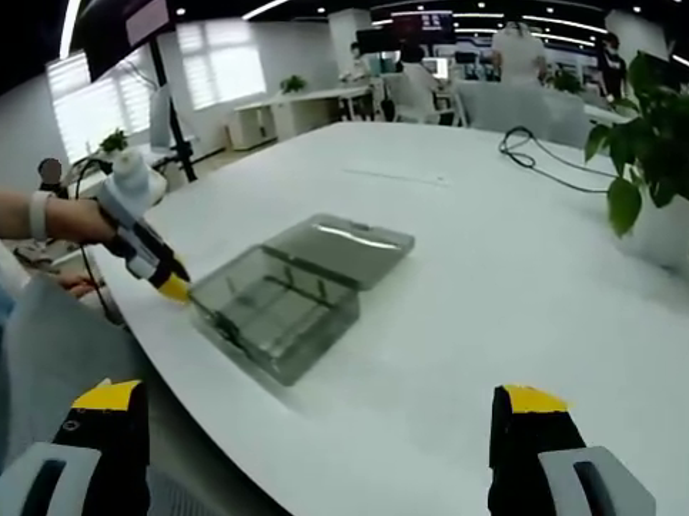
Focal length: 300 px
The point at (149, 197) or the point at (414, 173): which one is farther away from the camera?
Of the point at (149, 197) and the point at (414, 173), the more remote from the camera is the point at (414, 173).

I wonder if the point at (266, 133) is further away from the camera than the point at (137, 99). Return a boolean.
true

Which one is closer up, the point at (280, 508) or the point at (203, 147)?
The nearer to the camera, of the point at (280, 508) and the point at (203, 147), is the point at (280, 508).

